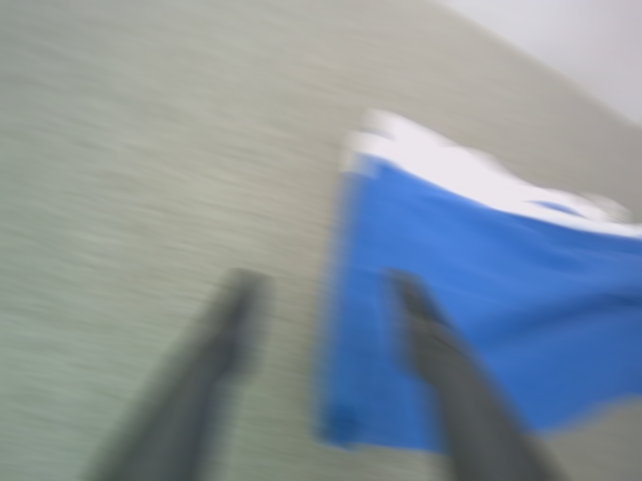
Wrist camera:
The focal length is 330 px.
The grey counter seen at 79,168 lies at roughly fourteen centimetres from the camera.
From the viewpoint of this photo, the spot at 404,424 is sixteen centimetres away.
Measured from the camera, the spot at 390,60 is twenty-four centimetres away.
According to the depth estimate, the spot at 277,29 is twenty-one centimetres from the camera.
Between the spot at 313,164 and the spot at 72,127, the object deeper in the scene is the spot at 313,164.
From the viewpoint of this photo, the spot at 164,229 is fifteen centimetres away.
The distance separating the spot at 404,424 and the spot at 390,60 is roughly twenty-four centimetres.
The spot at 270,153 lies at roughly seventeen centimetres from the camera.
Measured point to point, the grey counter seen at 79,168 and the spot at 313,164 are eleven centimetres apart.
